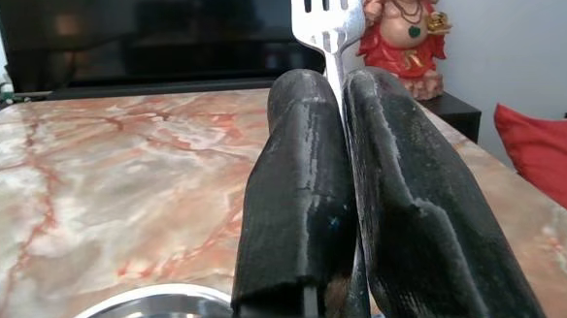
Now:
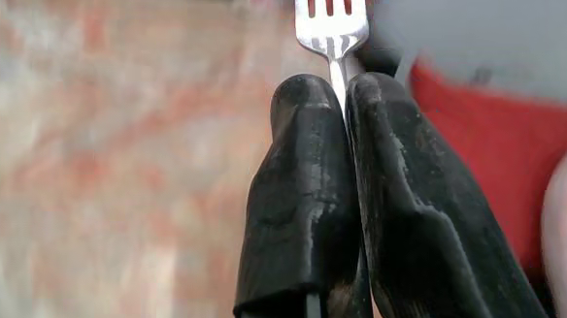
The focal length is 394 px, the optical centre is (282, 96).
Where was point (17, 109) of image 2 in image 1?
[208, 186]
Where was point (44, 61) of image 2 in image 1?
[209, 154]
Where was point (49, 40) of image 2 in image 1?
[204, 140]
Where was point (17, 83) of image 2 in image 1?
[199, 171]
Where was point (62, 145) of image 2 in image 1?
hidden
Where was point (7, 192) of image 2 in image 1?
[227, 236]
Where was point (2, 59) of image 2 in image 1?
[181, 157]
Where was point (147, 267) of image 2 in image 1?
hidden
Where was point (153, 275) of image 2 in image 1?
hidden
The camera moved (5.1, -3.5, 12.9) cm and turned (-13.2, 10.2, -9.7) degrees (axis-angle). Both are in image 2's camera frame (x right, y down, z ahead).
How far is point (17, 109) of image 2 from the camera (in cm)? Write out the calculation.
Match in image 1: (208, 186)
Lens distortion: small
Corrected for the turn = (208, 186) rotated by (13.2, -10.2, 9.7) degrees = (128, 76)
Shift in x = 128 − 17 = 111 px
Pixels from centre = 128 − 282 = -154 px
Depth = (focal length × move right − pixels from centre × move ahead) / shift = (394 × 5.1 − (-154) × 12.9) / 111 = (2009.4 − (-1986.6)) / 111 = 3996 / 111 = 36.0 cm
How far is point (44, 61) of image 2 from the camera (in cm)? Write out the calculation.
Match in image 1: (209, 154)
Lens distortion: small
Corrected for the turn = (209, 154) rotated by (13.2, -10.2, 9.7) degrees = (132, 44)
Shift in x = 132 − 44 = 88 px
Pixels from centre = 132 − 282 = -150 px
Depth = (focal length × move right − pixels from centre × move ahead) / shift = (394 × 5.1 − (-150) × 12.9) / 88 = (2009.4 − (-1935)) / 88 = 3944.4 / 88 = 44.8 cm
